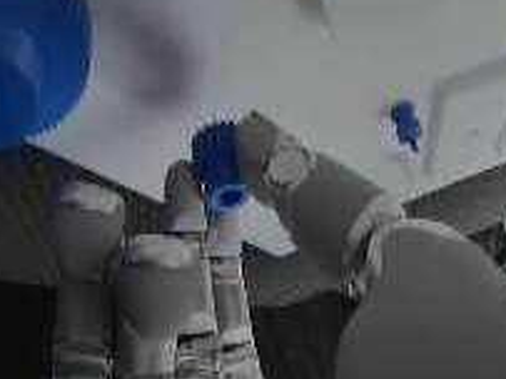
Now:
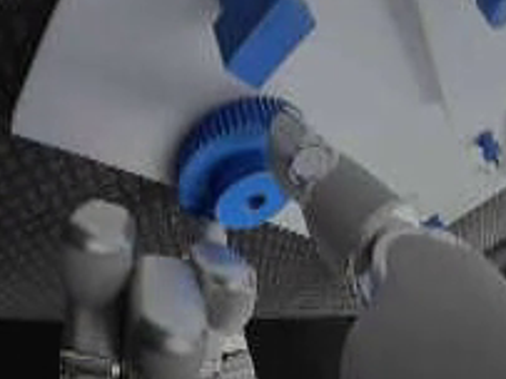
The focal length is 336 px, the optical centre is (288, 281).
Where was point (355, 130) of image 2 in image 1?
[187, 41]
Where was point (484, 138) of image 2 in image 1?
[401, 111]
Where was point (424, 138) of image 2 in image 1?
[310, 85]
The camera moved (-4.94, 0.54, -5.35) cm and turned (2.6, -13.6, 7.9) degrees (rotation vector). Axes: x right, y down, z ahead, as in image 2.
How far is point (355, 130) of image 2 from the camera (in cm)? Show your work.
Same point in image 1: (187, 41)
Lens distortion: too large to triangulate
Depth by eye ≈ 15.7 cm
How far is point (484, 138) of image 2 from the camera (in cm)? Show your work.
Same point in image 1: (401, 111)
Lens distortion: too large to triangulate
Depth by eye ≈ 20.0 cm
